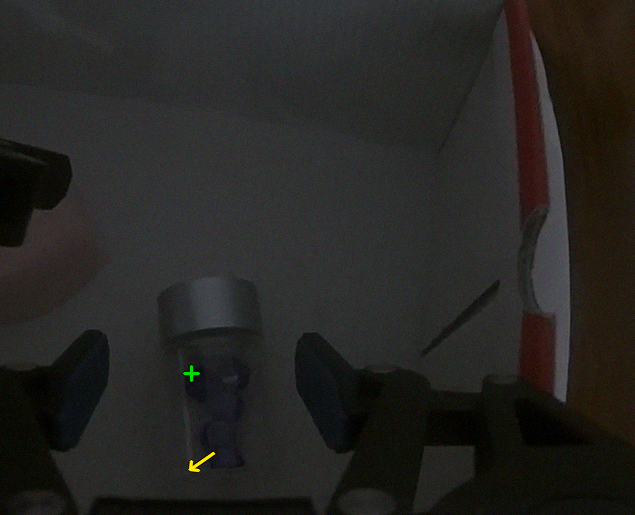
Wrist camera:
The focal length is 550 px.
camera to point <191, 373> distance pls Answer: 19.3cm
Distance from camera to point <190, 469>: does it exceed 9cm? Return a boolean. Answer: True
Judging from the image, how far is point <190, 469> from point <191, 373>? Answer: 3.9cm
